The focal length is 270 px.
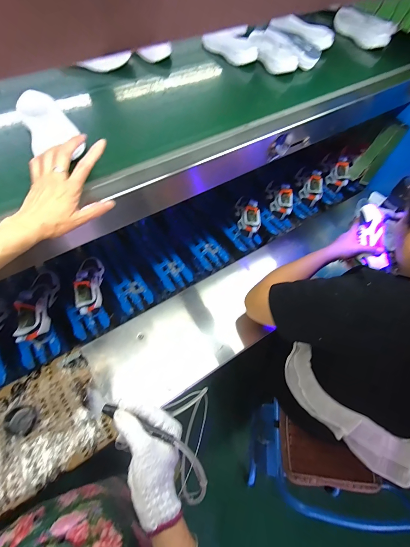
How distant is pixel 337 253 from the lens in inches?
26.42

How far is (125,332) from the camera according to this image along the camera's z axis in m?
0.72

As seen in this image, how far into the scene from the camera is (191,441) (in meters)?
0.60

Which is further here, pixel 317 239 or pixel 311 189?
pixel 317 239

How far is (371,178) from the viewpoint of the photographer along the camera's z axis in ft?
3.29

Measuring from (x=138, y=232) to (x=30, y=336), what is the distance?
1.520 ft

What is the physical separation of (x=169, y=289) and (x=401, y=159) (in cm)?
86.4

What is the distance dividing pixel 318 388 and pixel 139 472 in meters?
0.44

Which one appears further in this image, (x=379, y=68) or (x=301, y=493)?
(x=301, y=493)

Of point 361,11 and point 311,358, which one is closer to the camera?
point 311,358

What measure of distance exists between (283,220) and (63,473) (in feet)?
3.03

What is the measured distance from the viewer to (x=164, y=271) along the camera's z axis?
33.16 inches

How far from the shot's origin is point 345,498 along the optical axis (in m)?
1.03

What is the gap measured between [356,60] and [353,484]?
122.6 cm

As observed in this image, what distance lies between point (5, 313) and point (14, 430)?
31.8 centimetres

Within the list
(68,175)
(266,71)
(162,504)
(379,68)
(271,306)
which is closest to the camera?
(162,504)

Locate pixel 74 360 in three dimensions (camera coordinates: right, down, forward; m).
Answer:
(-0.325, 0.217, 0.670)

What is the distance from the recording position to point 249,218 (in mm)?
878

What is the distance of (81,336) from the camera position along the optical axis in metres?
0.75

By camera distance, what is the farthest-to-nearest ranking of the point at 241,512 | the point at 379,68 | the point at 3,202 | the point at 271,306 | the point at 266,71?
the point at 241,512 → the point at 379,68 → the point at 266,71 → the point at 271,306 → the point at 3,202

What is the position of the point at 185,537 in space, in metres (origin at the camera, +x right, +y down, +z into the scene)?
(-0.025, 0.326, 0.331)

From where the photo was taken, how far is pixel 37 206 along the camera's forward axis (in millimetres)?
382

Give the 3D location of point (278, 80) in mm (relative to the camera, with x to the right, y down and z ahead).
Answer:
(187, -489, 680)
